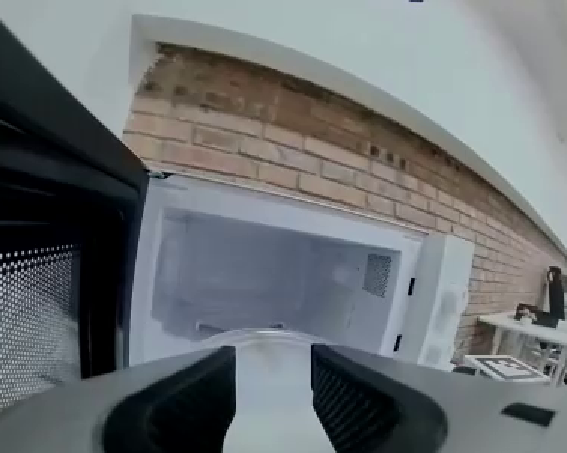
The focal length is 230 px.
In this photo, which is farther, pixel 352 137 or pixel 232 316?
pixel 352 137

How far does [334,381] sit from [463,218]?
44.70 inches

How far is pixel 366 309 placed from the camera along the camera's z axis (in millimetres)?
311

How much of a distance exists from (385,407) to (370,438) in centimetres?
1.9

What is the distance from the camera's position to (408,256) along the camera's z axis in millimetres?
276

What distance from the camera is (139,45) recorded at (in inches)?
16.28

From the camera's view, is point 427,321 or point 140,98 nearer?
point 427,321

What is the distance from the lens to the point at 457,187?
34.39 inches

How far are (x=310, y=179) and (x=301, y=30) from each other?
0.387 m

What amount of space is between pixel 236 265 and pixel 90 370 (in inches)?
14.59

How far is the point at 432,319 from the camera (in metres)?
0.254

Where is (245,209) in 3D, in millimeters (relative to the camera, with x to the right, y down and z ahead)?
(-35, -16, 211)

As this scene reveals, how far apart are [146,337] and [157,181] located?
0.152 m

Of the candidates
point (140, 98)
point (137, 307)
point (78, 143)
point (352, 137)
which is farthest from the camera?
point (352, 137)

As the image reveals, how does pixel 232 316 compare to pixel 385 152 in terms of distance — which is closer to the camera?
pixel 232 316

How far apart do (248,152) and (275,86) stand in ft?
0.731

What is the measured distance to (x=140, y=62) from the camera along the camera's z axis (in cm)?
44.5

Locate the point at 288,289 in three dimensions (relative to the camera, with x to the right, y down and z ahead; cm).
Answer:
(1.1, 14.7, 51.4)

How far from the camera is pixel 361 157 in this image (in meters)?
0.692

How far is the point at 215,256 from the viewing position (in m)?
0.464

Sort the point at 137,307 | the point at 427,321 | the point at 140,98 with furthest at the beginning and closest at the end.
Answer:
1. the point at 140,98
2. the point at 427,321
3. the point at 137,307

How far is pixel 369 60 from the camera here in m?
0.524

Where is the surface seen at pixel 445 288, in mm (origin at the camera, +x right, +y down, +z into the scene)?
(213, 79, 258)
